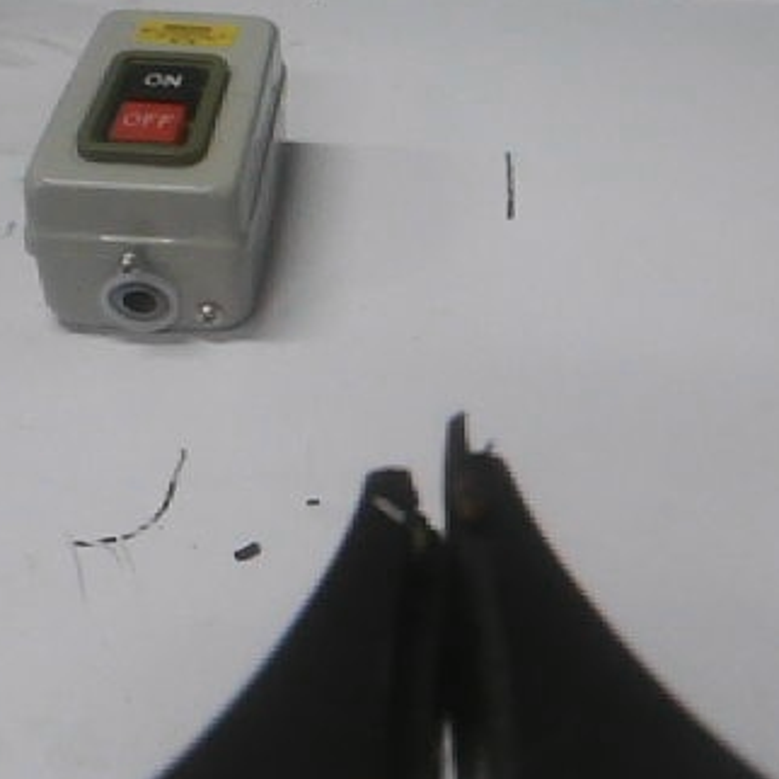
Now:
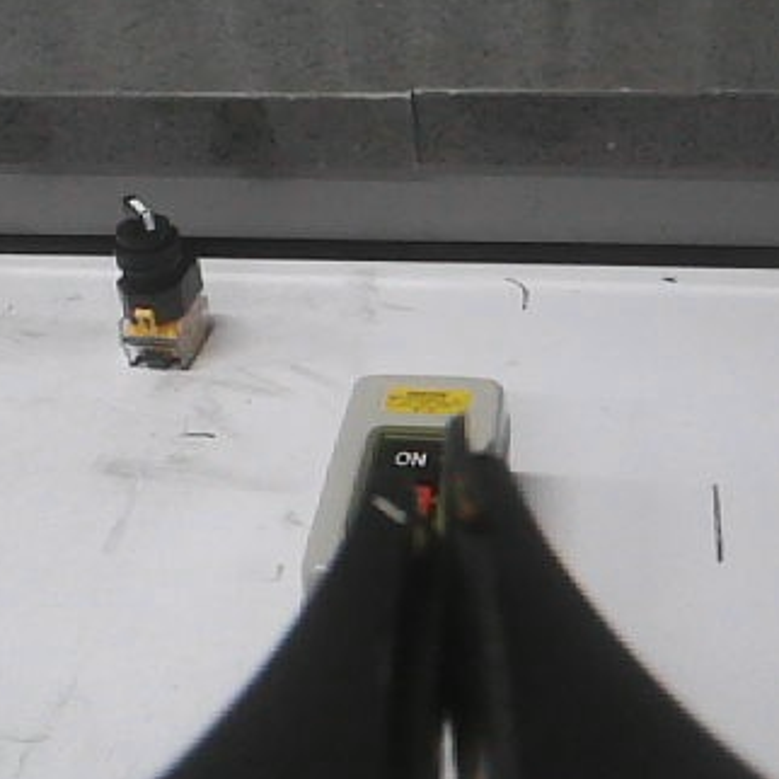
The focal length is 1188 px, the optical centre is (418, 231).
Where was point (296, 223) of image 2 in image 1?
out of view
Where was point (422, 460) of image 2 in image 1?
[177, 81]
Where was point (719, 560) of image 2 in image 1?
[509, 217]
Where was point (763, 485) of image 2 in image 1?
[559, 154]
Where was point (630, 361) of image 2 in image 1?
[424, 45]
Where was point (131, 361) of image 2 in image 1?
out of view
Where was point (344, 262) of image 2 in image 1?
out of view
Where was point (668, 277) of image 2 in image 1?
out of view
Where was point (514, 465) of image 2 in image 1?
[291, 136]
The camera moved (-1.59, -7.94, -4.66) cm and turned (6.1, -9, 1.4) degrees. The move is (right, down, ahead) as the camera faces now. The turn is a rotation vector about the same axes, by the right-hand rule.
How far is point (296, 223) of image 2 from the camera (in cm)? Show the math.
Match in image 1: out of view, so can't triangulate
Depth ≈ 59.2 cm
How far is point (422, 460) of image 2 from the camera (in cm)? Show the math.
Match in image 1: (177, 81)
Lens distortion: small
With the camera's turn undone = (177, 81) rotated by (-6.1, 9, -1.4) degrees = (366, 214)
Disparity in y = 214 - 460 = -246 px
Pixels from centre = 214 - 231 = -17 px
Depth = (focal length × move down - pixels from centre × move ahead) / disparity = (1188 × (-7.94) - (-17) × (-4.66)) / (-246) = (-9432.72 - 79.22) / (-246) = -9511.94 / (-246) = 38.7 cm
